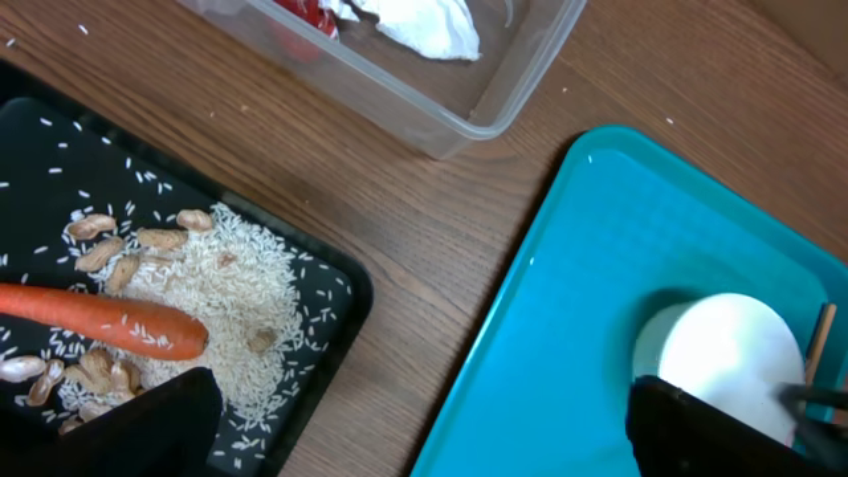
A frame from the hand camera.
How far to the side of the end effector does the carrot @ [107, 318] lie? Answer: 0.187 m left
If you want to line up with the black tray @ [54, 146], is it a left or a right move? Answer: left
Does the teal tray @ [598, 265] lie closer than 0.1 m to the tips of the claw? Return a boolean. Answer: false
Forward distance along the approach axis, fingertips to the black tray @ [54, 146]? Answer: 0.197 m
